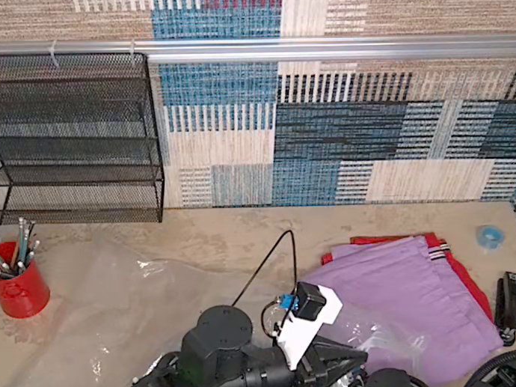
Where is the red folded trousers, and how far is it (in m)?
(434, 244), 1.112 m
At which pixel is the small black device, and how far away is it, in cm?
(508, 316), 100.1 cm
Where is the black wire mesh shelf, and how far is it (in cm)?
(54, 137), 111.8 cm
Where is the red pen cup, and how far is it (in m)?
(22, 293), 1.015 m
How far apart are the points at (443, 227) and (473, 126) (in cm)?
21.6
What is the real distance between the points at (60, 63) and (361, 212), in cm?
67.3
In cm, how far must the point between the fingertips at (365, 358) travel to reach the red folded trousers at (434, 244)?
51.7
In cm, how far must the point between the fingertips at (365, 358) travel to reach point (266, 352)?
12.7
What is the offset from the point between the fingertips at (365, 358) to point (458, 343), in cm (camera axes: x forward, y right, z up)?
25.9, 21.4, -1.6
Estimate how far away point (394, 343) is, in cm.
81.9
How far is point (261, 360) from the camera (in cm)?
62.7
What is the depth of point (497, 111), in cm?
109.0
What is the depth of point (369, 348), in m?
0.677
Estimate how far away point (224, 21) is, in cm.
94.0
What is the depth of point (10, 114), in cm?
107.2
